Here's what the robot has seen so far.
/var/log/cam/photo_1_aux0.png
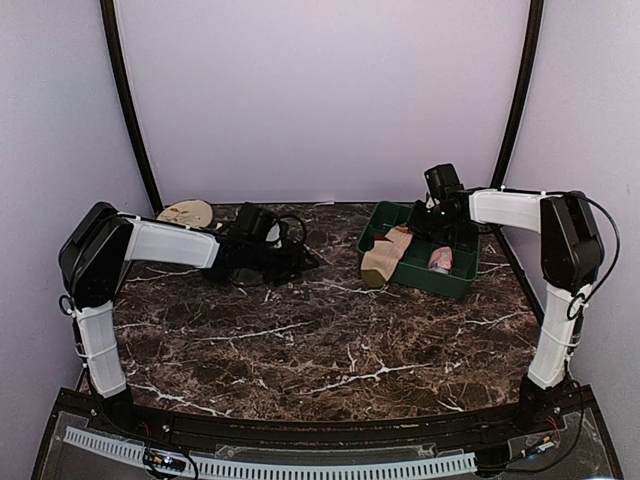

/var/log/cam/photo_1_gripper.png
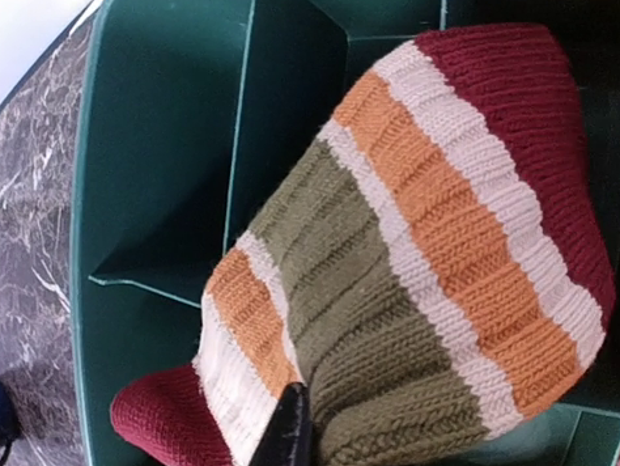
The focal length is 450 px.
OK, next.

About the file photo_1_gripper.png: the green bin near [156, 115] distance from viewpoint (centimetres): 17.2
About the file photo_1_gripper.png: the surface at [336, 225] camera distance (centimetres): 9.3
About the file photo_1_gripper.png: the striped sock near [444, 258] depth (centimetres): 7.6
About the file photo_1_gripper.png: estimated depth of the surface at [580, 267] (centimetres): 7.2
